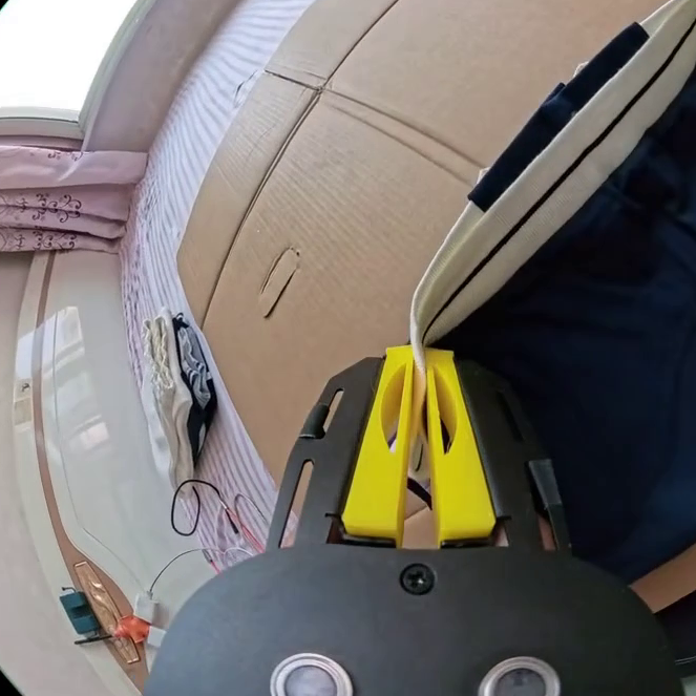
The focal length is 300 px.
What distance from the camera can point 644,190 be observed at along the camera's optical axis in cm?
12.3

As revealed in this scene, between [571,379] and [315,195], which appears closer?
[571,379]

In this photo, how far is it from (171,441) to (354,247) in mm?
630

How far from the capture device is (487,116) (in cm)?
22.0

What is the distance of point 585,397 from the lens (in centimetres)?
17.9

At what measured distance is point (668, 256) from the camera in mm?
126

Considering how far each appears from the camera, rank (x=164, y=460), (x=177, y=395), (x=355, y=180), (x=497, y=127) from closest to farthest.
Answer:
(x=497, y=127)
(x=355, y=180)
(x=177, y=395)
(x=164, y=460)

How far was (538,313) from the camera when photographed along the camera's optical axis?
20.9cm

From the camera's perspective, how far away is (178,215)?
792 millimetres

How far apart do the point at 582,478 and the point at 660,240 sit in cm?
20.0

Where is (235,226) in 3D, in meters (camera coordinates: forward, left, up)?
(0.527, 0.221, 0.227)

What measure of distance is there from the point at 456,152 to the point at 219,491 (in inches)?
32.47

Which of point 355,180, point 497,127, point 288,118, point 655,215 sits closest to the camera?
point 655,215

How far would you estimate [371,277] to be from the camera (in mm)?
326

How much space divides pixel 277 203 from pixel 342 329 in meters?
0.25

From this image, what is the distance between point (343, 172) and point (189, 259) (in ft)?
1.71

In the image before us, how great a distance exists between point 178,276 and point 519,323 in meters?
0.84

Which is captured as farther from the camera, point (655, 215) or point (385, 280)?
point (385, 280)

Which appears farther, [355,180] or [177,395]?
[177,395]

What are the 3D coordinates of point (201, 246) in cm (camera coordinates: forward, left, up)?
(63.8, 35.1, 23.2)

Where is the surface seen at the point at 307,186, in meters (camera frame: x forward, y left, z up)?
(0.394, 0.067, 0.230)

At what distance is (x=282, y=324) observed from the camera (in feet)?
1.43

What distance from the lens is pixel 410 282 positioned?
293mm
